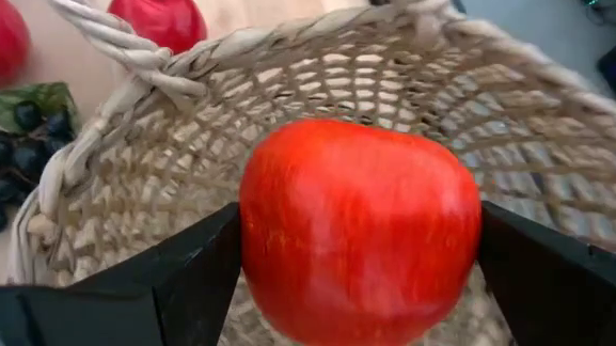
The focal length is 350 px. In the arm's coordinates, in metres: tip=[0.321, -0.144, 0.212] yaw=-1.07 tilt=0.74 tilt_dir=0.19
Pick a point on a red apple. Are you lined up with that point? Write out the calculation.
Red apple: pixel (359, 230)
Spot straight below the gripper: (356, 214)
Error right in the image: about -0.009 m
Error up in the image: about -0.009 m
Image right, in the arm's axes = (cos(yaw), sin(yaw)) = (cos(-1.07), sin(-1.07)) = (0.480, -0.877)
Image up, in the arm's axes = (-sin(yaw), cos(yaw)) = (0.877, 0.480)
Move = error right * image right + error up * image up = -0.009 * (0.480, -0.877) + (-0.009) * (0.877, 0.480) = (-0.012, 0.004) m
Target = tip + move = (0.321, -0.144) + (-0.012, 0.004) = (0.309, -0.140) m
Length of the move = sqrt((-0.012)^2 + 0.004^2) = 0.013 m
Lined up (within 0.02 m)? 0.013 < 0.02, so yes
